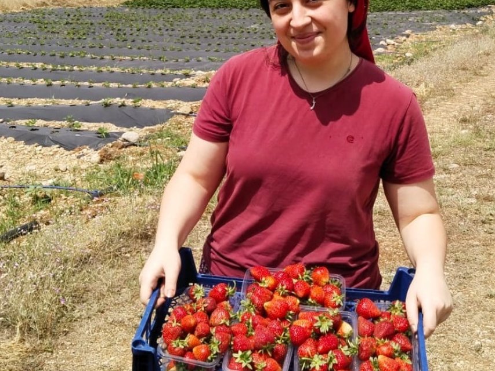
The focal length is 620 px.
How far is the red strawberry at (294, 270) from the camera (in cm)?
169.1
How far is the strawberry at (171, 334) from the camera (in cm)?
144.8
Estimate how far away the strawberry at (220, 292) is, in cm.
161.6
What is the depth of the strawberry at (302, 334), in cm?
146.2
